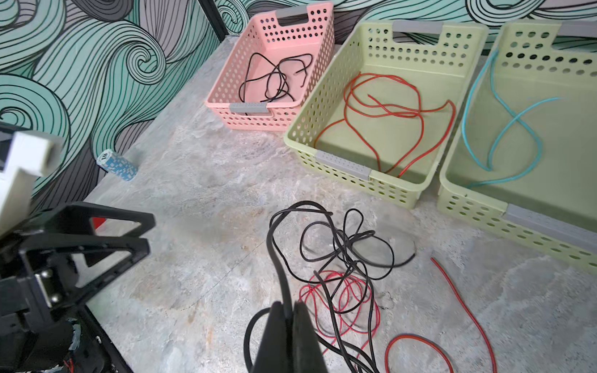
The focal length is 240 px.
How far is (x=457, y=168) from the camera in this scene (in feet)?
1.194

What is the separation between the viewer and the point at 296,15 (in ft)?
1.849

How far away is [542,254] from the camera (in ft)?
0.977

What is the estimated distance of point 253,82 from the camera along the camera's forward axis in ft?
1.951

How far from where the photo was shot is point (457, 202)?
304 millimetres

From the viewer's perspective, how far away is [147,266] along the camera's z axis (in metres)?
0.433

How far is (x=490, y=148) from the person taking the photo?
0.365 m

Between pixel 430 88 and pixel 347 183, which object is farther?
pixel 430 88

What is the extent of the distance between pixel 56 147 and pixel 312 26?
21.67 inches

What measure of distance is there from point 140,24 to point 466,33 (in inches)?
28.55

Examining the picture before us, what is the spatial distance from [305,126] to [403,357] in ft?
1.061

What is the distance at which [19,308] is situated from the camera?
173 millimetres

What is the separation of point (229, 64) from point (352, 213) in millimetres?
405

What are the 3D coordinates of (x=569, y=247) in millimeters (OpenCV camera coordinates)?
(273, 57, 259)

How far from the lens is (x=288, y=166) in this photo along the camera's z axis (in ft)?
1.482

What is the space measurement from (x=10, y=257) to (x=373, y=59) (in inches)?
22.62

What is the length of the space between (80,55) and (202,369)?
655 mm

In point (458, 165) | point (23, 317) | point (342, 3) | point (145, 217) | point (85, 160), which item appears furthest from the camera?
point (85, 160)

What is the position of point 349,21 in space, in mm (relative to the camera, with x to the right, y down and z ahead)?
(119, -367, 570)

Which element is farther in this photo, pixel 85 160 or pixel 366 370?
pixel 85 160

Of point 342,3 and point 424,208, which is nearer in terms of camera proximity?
point 424,208

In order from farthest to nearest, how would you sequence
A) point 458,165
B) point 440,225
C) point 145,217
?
point 458,165 → point 440,225 → point 145,217

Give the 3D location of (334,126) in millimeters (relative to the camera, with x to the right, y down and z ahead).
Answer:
(68, -107, 463)
